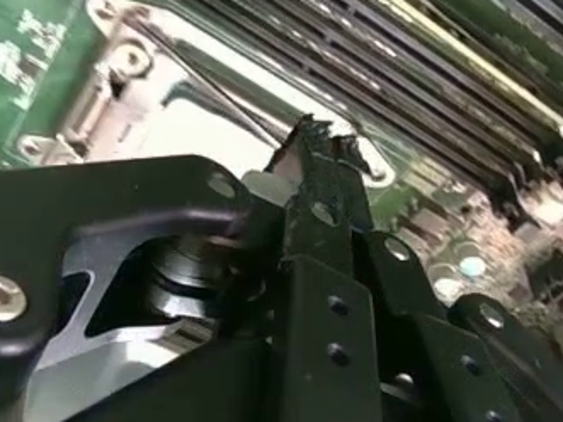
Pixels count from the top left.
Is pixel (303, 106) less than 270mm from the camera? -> yes
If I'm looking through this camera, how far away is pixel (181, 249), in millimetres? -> 105mm
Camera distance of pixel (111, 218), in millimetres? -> 90mm
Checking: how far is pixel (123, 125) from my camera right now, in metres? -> 0.197m
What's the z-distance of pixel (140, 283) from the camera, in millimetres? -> 106mm
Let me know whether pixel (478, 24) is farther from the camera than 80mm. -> yes
